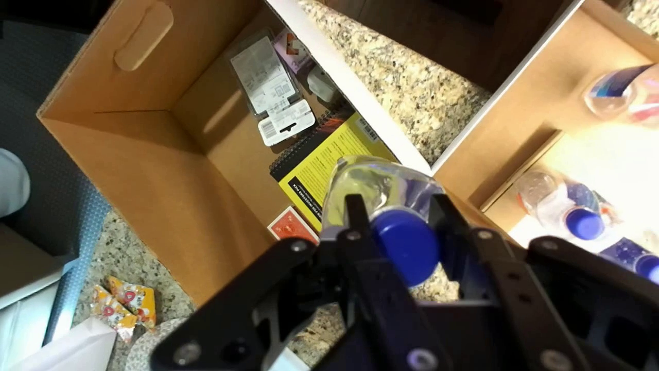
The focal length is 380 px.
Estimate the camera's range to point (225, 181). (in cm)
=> Estimated at 71.5 cm.
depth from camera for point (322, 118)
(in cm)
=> About 64.0 cm from the camera.
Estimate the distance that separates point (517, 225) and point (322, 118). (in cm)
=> It comes to 35.5 cm.
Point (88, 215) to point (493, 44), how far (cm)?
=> It's about 204.8 cm.
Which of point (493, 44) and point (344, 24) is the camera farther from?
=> My answer is point (493, 44).
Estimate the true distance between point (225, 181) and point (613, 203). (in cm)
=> Looks like 63.4 cm.
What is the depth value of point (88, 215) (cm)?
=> Estimated at 196.9 cm.
